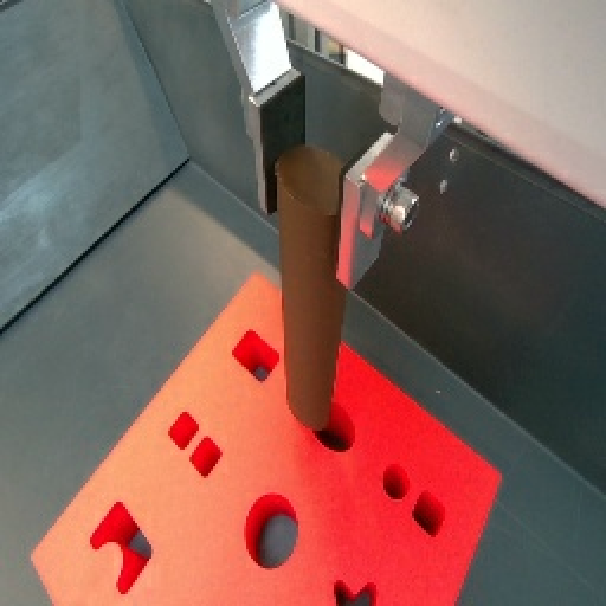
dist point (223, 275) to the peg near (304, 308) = 0.249 m
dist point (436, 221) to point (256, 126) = 0.201 m
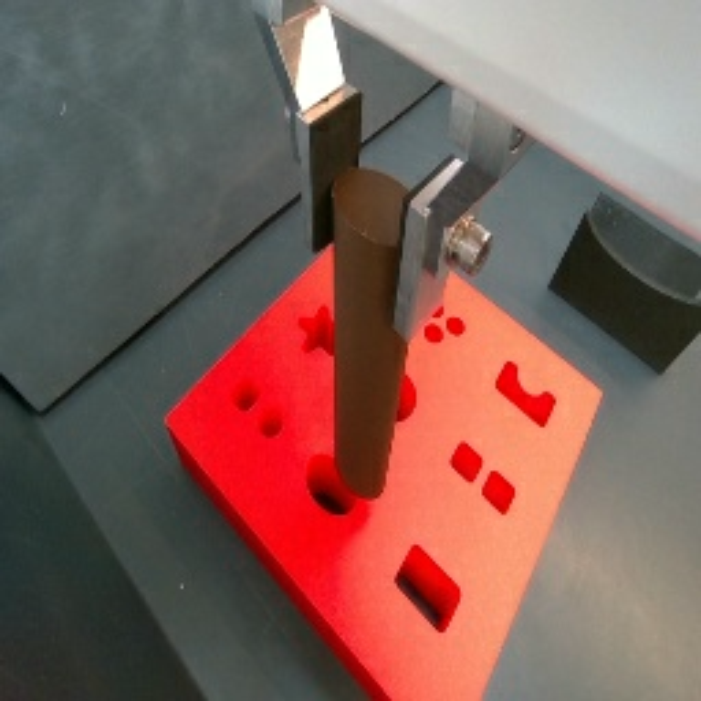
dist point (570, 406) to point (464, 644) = 0.158 m
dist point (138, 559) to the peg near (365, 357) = 0.223 m
